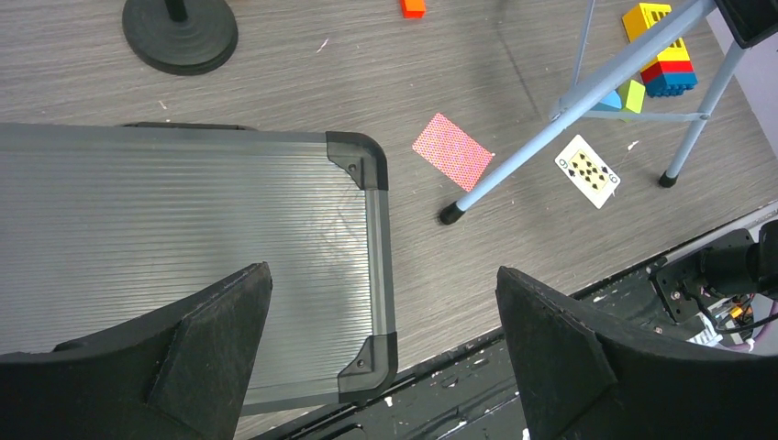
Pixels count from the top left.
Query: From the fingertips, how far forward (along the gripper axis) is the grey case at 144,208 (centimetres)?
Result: 9.7 centimetres.
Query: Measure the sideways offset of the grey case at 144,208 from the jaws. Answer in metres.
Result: Left: 0.163 metres.
